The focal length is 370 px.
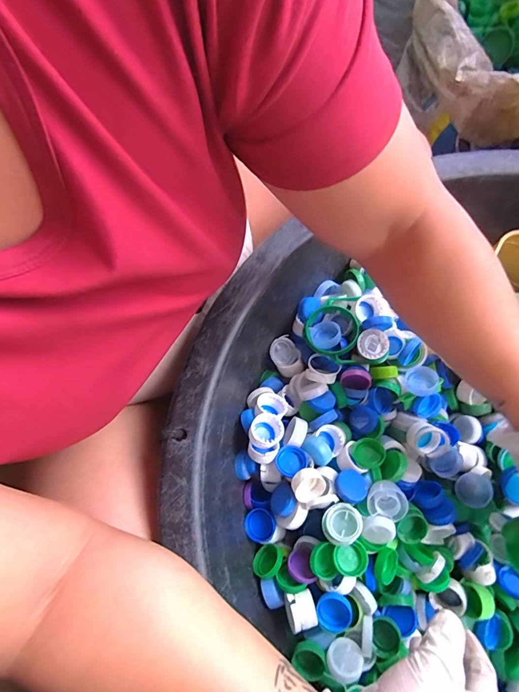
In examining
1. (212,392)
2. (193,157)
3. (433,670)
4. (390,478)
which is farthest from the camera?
(390,478)

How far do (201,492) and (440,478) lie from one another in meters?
0.252

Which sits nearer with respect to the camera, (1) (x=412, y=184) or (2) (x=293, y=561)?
(1) (x=412, y=184)

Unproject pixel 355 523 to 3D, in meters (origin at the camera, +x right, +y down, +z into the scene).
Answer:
(0.089, 0.163, 0.327)

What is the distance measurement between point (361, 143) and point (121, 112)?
117 mm

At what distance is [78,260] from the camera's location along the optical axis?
0.587 ft

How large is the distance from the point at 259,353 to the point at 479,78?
0.489 m

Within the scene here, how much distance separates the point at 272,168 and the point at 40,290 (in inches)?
5.47

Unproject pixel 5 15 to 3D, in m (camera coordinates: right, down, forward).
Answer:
(-0.077, -0.100, 0.119)

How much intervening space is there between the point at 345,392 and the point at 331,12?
0.297 m

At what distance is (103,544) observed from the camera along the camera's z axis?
230 millimetres

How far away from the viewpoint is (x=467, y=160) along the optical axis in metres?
0.381

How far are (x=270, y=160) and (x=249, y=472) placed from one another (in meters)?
0.286

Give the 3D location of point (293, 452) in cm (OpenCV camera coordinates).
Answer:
(3.5, 10.8, 36.3)

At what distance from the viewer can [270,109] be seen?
0.579 feet

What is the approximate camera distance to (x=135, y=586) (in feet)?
0.685

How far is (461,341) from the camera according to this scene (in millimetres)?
274

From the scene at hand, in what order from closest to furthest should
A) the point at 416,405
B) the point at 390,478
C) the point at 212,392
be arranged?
the point at 212,392 → the point at 390,478 → the point at 416,405

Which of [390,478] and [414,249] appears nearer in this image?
[414,249]

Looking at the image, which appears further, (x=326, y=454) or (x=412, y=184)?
(x=326, y=454)

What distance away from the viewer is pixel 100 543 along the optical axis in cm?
23.1

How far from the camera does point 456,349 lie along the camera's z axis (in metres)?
0.282

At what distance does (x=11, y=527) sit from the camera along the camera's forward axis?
0.200m
